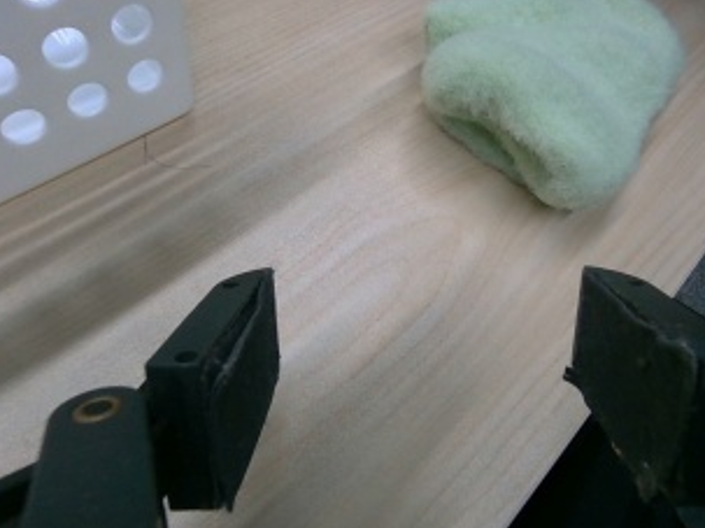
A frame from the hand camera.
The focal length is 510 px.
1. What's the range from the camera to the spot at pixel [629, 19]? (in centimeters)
17.5
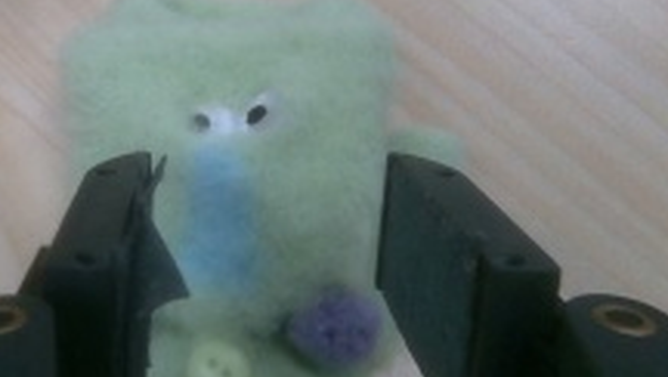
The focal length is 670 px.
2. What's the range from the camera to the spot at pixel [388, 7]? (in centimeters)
17.3
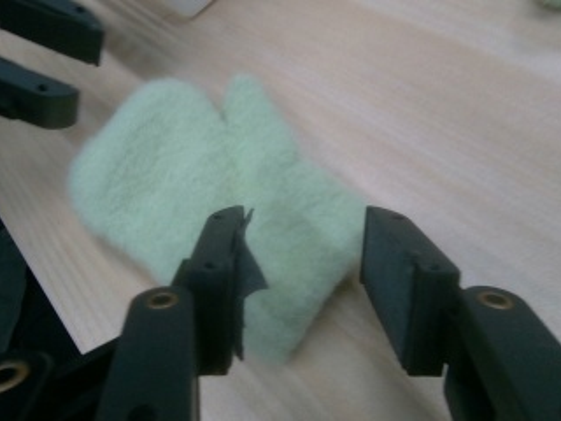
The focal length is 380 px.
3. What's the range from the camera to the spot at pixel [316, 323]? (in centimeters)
12.3
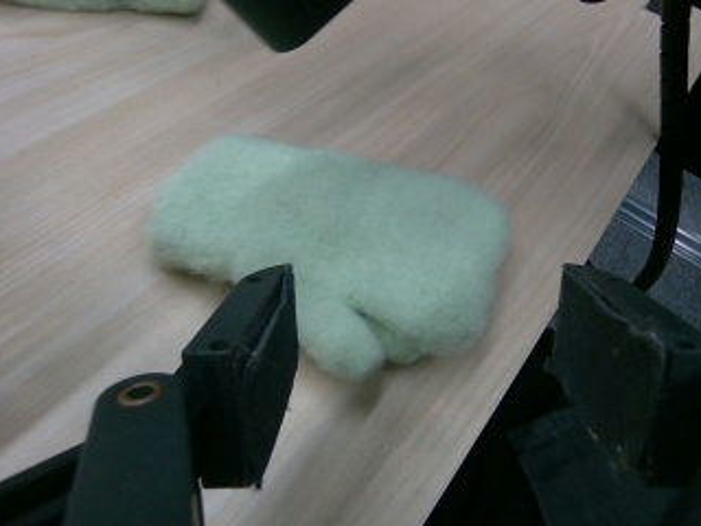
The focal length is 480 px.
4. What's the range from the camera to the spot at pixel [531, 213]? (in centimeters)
19.5
